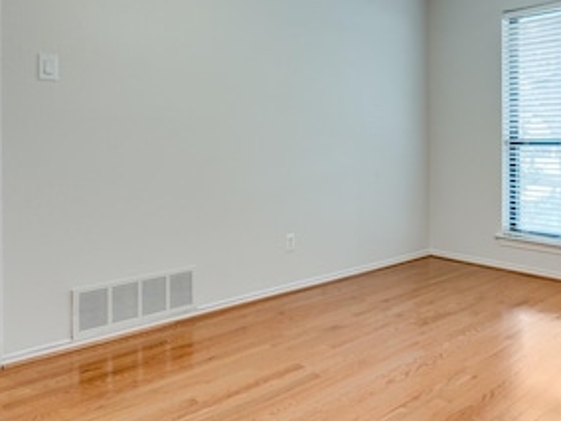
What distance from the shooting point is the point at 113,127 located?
2986 mm

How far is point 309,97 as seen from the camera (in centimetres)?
382

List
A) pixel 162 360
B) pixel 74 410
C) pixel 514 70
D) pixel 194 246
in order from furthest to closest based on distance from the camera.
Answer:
1. pixel 514 70
2. pixel 194 246
3. pixel 162 360
4. pixel 74 410

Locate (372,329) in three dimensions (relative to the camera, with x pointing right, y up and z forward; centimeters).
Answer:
(55, -67, 307)

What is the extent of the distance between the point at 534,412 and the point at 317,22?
9.55 feet

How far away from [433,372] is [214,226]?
1629mm

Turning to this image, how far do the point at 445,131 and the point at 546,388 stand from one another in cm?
281

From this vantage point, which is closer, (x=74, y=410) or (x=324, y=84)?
(x=74, y=410)

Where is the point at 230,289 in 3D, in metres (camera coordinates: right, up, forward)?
(-0.29, -0.49, 3.56)

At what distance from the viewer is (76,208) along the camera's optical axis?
9.57ft

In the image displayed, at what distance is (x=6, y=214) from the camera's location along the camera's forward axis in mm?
2719

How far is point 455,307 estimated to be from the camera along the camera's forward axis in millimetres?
3369

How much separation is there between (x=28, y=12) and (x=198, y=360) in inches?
74.8

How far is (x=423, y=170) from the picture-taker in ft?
15.6

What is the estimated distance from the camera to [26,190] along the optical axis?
9.04 ft

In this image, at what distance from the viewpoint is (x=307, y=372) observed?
8.40 ft

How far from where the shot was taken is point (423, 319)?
3182mm

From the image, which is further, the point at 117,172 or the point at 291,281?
the point at 291,281

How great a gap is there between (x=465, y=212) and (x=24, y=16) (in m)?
3.58

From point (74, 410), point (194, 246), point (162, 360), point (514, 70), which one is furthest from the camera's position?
point (514, 70)

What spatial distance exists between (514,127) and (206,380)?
3.10m

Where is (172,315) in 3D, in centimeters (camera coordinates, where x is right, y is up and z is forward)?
(-60, -59, 330)
